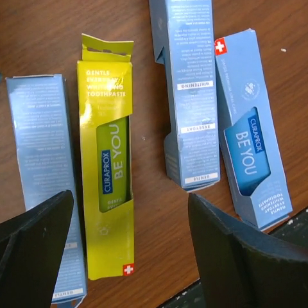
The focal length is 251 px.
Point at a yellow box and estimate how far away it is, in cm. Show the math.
Position in the image: (129, 205)
Endpoints: (105, 41), (106, 277)
Span in pixels = √((106 − 105)² + (277 − 41)²) = 236 px
Actual span ≈ 17.2 cm
Distance = focal length × actual span ÷ span in pixels = 251 × 17.2 ÷ 236 = 18.3 cm
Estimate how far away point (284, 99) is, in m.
0.235
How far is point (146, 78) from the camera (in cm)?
20.1
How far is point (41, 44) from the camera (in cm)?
17.9
